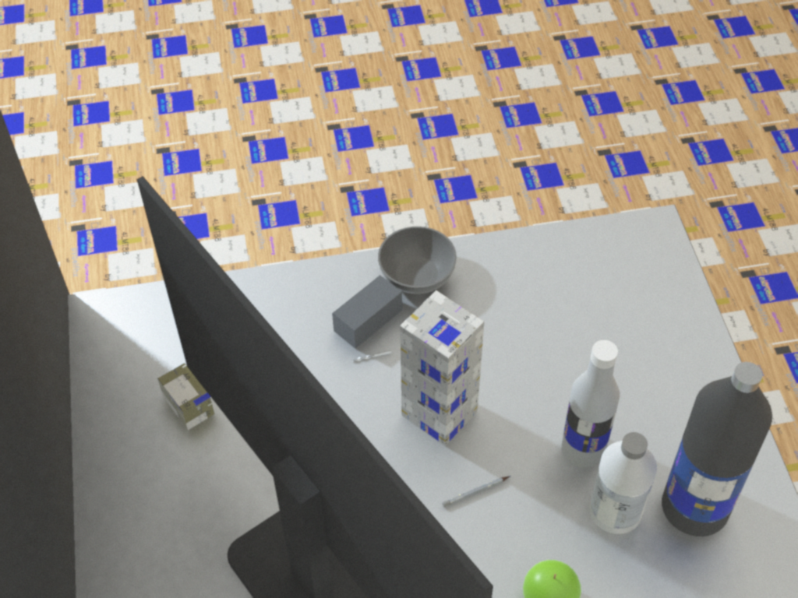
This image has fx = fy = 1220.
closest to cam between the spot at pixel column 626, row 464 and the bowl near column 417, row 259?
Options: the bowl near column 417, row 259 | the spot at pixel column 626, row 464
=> the spot at pixel column 626, row 464
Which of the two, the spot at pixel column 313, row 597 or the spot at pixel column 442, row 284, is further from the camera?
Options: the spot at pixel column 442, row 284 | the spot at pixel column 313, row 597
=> the spot at pixel column 442, row 284
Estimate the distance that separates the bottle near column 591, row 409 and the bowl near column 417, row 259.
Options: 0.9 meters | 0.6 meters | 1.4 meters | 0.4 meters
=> 0.4 meters
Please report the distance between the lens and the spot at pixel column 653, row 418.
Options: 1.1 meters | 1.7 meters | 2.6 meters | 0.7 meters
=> 1.7 meters
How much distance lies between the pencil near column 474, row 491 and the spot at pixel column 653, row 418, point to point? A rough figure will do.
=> 0.3 meters
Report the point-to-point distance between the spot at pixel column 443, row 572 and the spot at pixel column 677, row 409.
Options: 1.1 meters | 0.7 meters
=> 0.7 meters
